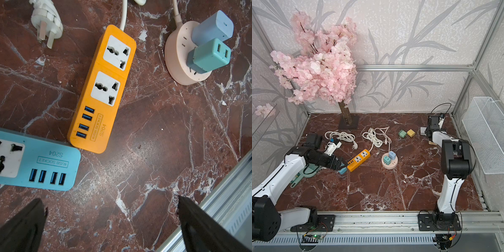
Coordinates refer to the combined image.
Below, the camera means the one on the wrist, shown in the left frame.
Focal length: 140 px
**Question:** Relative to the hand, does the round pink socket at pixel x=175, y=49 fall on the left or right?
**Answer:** Right for the round pink socket at pixel x=175, y=49.

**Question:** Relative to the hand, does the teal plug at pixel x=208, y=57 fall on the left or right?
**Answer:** Right for the teal plug at pixel x=208, y=57.

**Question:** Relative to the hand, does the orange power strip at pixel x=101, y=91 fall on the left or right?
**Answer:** Left for the orange power strip at pixel x=101, y=91.

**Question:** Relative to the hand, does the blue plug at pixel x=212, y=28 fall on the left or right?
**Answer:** Right for the blue plug at pixel x=212, y=28.

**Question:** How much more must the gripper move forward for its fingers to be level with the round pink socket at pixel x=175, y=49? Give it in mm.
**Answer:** That'd be 205 millimeters.

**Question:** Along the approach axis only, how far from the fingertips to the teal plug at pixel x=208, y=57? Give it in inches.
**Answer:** 6.7 inches more.

